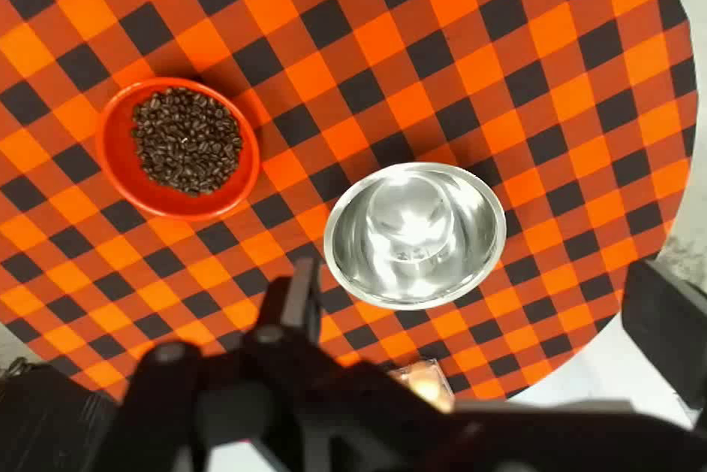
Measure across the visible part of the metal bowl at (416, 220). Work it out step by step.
Physical span ≈ 19.8 cm
Edges: (325, 236), (505, 236)
Apparent span = 505 - 325 = 180 px
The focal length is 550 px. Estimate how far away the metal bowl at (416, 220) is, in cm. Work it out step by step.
Distance = focal length × physical span / apparent span = 550 × 19.8 / 180 = 60.5 cm
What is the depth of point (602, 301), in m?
0.77
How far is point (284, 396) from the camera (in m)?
0.10
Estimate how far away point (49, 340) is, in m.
0.77
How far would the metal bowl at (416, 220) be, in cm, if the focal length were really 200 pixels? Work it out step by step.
Distance = focal length × physical span / apparent span = 200 × 19.8 / 180 = 22.0 cm
